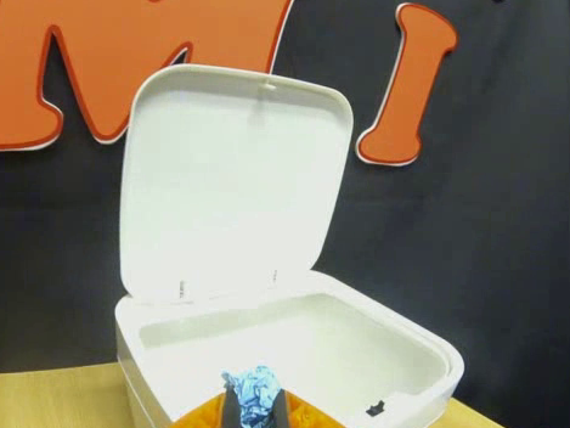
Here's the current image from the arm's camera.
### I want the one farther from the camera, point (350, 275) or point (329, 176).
point (350, 275)

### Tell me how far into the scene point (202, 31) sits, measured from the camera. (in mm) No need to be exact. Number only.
365

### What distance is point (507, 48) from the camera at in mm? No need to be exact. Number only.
604

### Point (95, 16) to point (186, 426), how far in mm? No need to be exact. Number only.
386

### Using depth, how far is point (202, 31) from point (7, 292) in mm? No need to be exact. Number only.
409

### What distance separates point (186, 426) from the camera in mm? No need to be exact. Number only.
106

